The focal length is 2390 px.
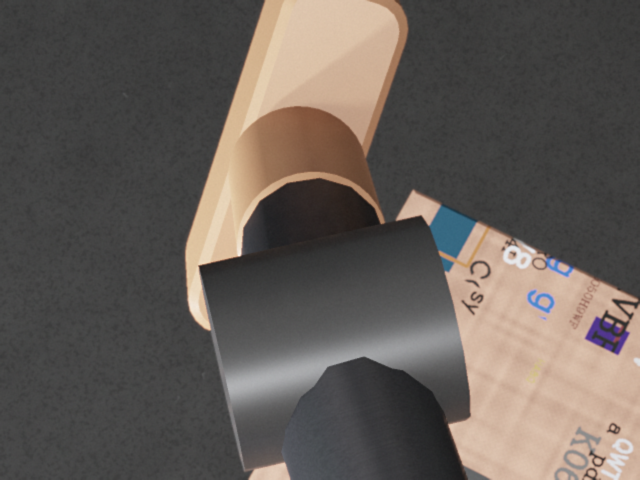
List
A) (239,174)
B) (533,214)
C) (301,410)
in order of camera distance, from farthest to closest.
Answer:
(533,214)
(239,174)
(301,410)

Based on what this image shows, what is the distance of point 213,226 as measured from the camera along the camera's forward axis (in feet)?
2.39

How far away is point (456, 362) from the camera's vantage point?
0.57 metres

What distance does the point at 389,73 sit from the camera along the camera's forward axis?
716 mm

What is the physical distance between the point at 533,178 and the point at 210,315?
1.28 m

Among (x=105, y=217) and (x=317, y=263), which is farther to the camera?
(x=105, y=217)

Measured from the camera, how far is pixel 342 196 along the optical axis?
64.2 centimetres

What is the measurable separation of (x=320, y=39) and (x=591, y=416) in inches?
15.74

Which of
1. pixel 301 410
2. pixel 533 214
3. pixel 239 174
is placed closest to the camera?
pixel 301 410

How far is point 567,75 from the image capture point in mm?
1877

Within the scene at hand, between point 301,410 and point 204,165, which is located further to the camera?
point 204,165

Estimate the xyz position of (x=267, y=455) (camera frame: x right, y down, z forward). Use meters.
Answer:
(-0.013, 0.052, 0.578)

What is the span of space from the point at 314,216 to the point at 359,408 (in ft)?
0.26

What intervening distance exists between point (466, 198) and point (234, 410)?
4.203 ft

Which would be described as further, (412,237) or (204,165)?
(204,165)

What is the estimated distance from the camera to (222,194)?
72.7 centimetres

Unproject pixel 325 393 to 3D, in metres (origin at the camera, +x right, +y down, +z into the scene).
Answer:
(0.001, 0.036, 0.564)

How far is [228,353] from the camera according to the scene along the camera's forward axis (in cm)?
56.5

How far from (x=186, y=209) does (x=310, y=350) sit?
127.8 centimetres

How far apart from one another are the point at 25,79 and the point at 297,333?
4.413 ft

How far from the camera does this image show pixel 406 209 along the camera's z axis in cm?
110.5

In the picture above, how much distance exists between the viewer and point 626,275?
181.2 centimetres

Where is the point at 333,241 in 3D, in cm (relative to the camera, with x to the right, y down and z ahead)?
(0.3, 0.0, 58.5)
